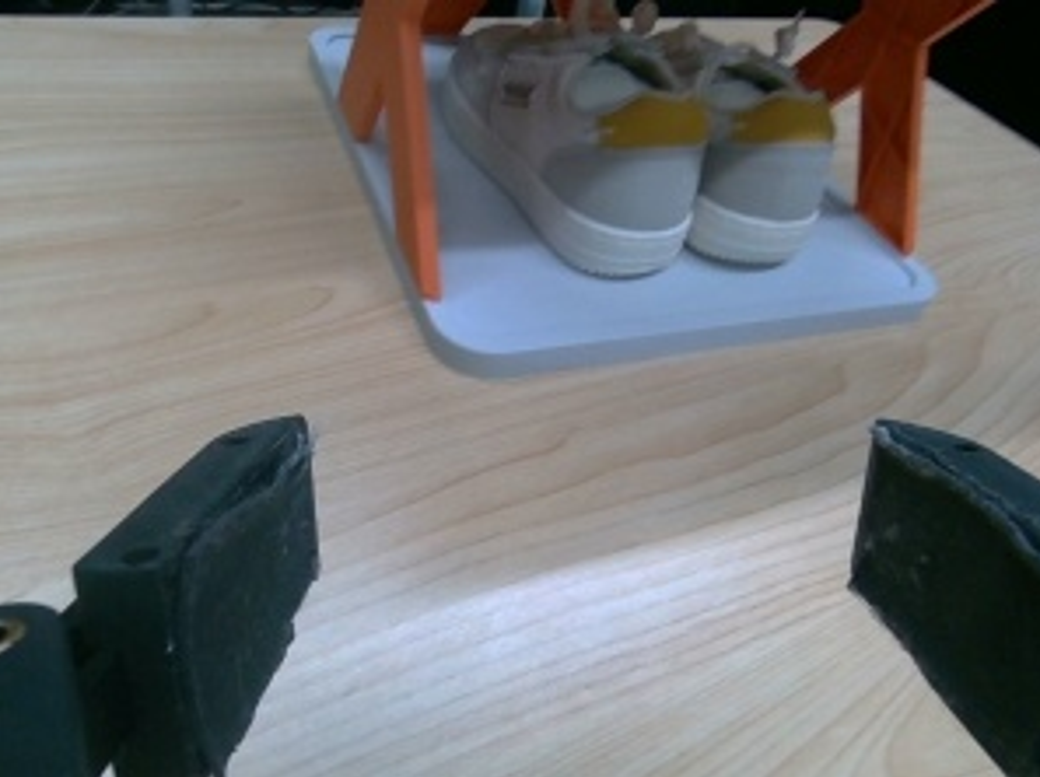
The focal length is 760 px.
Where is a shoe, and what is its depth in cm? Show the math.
Pixel: (572, 113)
Edges: (511, 198), (663, 63)
Apparent span = √((663 − 511)² + (198 − 63)²) = 203 px
Real span ≈ 8.0 cm
Depth = focal length × real span ÷ apparent span = 760 × 8.0 ÷ 203 = 30.0 cm
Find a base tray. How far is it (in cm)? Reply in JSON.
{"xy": [527, 316], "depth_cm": 28.2}
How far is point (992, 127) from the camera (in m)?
0.529
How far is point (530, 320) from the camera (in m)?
0.281
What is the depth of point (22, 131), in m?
0.311
